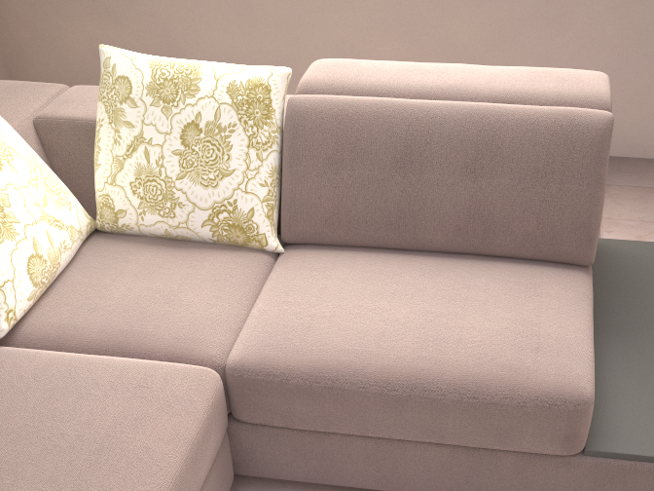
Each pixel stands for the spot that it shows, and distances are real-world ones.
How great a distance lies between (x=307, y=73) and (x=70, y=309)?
88cm

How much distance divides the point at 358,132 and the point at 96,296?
736 mm

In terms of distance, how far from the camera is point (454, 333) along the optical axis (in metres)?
1.93

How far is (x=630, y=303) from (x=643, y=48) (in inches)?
61.4

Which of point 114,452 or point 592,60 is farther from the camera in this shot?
point 592,60

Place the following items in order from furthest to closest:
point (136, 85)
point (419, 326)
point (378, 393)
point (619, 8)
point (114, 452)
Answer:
point (619, 8), point (136, 85), point (419, 326), point (378, 393), point (114, 452)

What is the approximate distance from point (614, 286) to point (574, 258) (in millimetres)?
291

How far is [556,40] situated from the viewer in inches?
143

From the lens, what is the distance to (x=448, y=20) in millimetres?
3694

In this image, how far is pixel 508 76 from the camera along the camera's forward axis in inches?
94.3

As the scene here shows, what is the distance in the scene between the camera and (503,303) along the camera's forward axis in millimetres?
2033

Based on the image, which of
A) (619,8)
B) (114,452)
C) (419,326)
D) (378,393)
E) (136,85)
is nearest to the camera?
(114,452)

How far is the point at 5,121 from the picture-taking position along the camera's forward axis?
2301 mm

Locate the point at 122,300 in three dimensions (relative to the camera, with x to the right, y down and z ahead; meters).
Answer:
(-0.47, 0.13, 2.10)

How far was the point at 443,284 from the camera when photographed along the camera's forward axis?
2.11 metres

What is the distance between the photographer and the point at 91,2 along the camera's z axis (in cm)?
398

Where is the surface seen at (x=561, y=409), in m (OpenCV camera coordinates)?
(0.48, 0.32, 1.76)

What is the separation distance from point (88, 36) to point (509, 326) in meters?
2.69

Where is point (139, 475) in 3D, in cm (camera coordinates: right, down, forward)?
(-34, 41, 157)

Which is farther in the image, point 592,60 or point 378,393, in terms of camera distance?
point 592,60

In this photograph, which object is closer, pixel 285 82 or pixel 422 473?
pixel 422 473

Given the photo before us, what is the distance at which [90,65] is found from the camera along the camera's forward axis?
4.10 metres

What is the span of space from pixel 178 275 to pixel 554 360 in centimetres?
92
